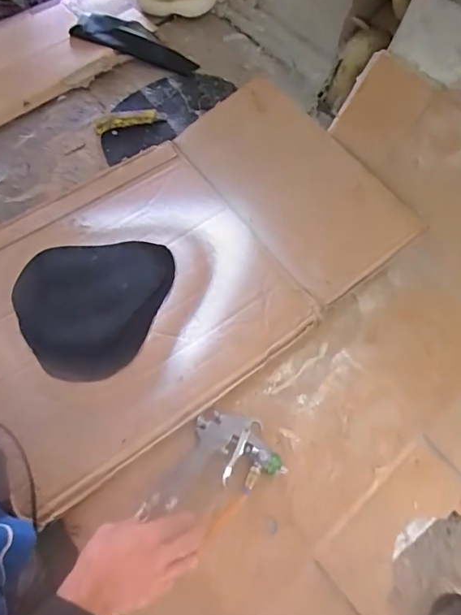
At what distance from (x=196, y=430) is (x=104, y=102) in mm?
711

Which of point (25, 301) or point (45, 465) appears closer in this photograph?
point (45, 465)

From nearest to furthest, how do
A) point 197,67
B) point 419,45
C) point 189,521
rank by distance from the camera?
point 189,521 < point 419,45 < point 197,67

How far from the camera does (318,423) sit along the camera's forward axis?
0.723 m

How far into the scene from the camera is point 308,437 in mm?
712

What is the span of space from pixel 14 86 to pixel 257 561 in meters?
1.020

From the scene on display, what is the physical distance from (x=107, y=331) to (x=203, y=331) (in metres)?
0.158

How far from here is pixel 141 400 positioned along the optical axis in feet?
2.303

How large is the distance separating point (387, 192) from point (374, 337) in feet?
0.901

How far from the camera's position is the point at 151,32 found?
99.3cm

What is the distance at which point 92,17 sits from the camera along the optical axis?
100.2 centimetres

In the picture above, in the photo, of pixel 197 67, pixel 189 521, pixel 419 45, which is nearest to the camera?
pixel 189 521

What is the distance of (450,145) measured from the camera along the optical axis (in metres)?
0.780

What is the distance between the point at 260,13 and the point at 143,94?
0.350 m

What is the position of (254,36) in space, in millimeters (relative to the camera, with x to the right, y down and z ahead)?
(56, -645, 1061)

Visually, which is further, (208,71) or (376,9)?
(208,71)

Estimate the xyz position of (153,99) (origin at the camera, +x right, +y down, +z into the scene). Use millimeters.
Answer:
(-171, -461, 978)

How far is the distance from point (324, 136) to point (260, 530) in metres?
0.695

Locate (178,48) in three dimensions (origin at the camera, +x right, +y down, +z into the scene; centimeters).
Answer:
(-12.5, -61.8, 105.0)

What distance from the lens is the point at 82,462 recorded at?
658mm

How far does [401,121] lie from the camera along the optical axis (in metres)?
0.803

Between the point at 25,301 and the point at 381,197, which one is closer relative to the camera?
the point at 25,301

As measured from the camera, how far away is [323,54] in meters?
0.981
